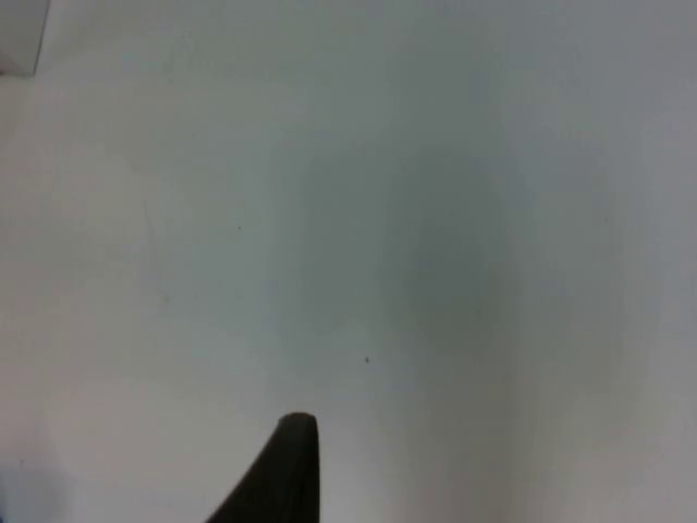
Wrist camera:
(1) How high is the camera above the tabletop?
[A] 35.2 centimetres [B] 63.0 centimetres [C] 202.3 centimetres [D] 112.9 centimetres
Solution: [A]
